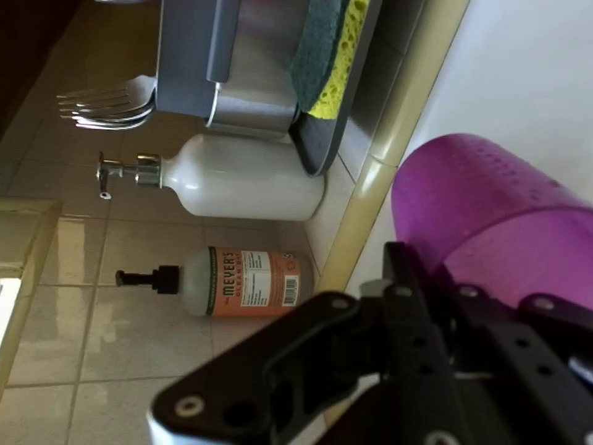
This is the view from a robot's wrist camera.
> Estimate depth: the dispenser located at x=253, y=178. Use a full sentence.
Seen from the camera, the dispenser located at x=253, y=178 lies at a depth of 42.8 centimeters.
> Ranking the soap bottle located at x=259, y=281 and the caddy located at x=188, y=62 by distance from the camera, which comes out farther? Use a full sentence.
Of the soap bottle located at x=259, y=281 and the caddy located at x=188, y=62, the more distant from the viewpoint is the soap bottle.
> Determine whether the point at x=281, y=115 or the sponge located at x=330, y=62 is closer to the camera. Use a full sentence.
Comparing the point at x=281, y=115 and the sponge located at x=330, y=62, the smaller distance from the camera belongs to the sponge located at x=330, y=62.
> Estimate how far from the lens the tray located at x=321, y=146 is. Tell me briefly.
The depth of the tray located at x=321, y=146 is 32.9 centimeters.
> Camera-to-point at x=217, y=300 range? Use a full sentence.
Relative to the camera, the point at x=217, y=300 sits at a depth of 44.0 centimeters.
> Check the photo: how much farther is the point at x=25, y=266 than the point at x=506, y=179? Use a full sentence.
The additional distance from the camera to the point at x=25, y=266, beyond the point at x=506, y=179, is 33.3 centimeters.
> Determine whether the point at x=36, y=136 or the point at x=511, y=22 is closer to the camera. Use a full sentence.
The nearer to the camera, of the point at x=36, y=136 and the point at x=511, y=22, is the point at x=511, y=22.
